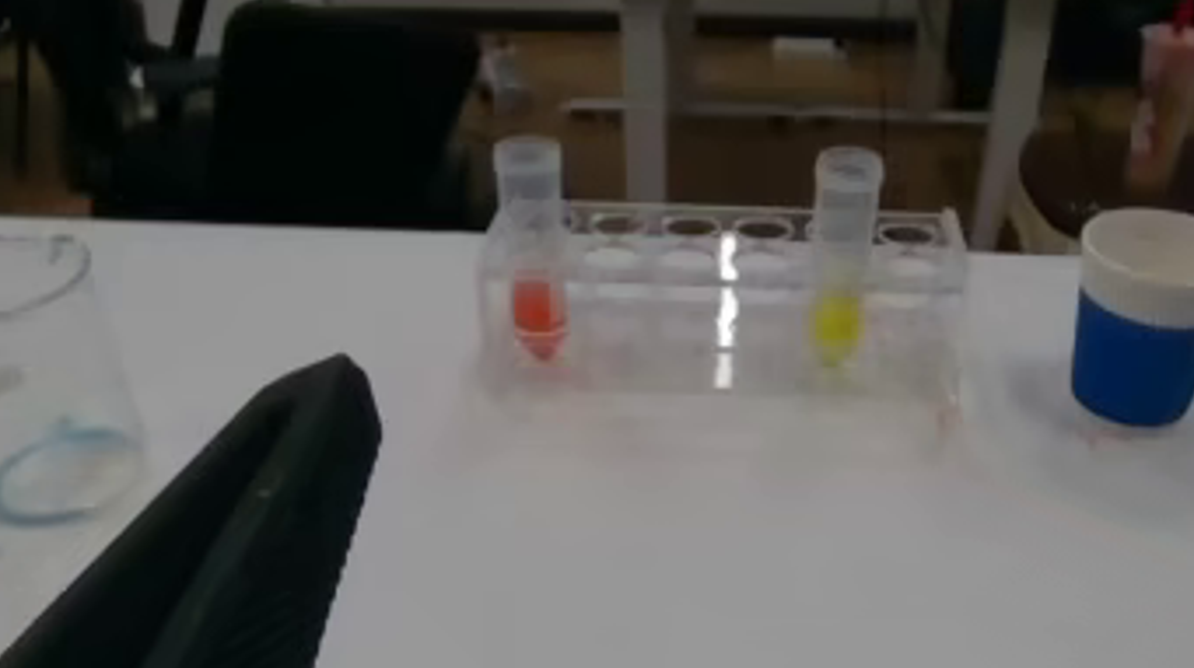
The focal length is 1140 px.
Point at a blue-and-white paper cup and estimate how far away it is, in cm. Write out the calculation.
Position in the image: (1171, 264)
Edge pixels: (1155, 423), (1172, 214)
Size in pixels = √((1172 - 1155)² + (423 - 214)²) = 210 px
Actual size ≈ 10.0 cm
Distance = focal length · actual size / size in pixels = 1140 · 10.0 / 210 = 54.3 cm
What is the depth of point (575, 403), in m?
0.58
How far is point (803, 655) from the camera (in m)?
0.44
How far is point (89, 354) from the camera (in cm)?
47.5
